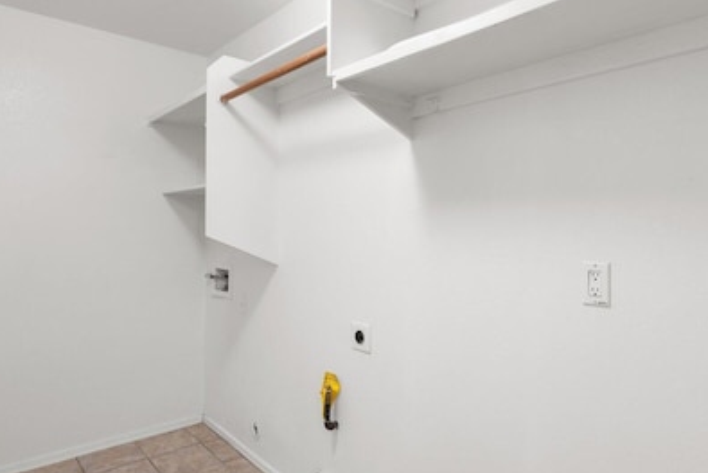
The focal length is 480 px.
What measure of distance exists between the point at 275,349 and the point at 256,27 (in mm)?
1784

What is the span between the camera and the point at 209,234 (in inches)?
91.4

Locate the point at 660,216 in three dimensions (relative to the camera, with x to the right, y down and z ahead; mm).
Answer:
(745, -47, 1157)

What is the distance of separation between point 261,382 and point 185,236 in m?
1.14

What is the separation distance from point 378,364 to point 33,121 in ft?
7.52

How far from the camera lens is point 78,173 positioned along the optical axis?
9.25ft

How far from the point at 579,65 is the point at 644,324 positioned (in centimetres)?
70

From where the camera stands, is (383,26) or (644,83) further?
(383,26)

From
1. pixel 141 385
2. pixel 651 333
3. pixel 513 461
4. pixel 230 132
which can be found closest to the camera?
pixel 651 333

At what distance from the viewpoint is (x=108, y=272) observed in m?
2.94

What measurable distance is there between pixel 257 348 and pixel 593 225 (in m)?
1.95

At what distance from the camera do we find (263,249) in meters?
2.46

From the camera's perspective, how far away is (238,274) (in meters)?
2.90

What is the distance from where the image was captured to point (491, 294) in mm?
1525

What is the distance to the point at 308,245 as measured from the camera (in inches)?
90.2

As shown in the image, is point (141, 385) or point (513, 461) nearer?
point (513, 461)

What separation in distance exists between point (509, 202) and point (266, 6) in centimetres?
175

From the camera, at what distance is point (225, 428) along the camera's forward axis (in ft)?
9.97

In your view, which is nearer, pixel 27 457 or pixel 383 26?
pixel 383 26

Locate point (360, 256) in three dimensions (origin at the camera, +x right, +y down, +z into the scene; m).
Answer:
(0.03, 0.08, 2.00)

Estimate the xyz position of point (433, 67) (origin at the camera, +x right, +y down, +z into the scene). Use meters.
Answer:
(0.24, -0.50, 1.43)

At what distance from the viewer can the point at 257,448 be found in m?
2.70

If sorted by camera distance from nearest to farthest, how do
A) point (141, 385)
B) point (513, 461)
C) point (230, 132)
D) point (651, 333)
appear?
1. point (651, 333)
2. point (513, 461)
3. point (230, 132)
4. point (141, 385)
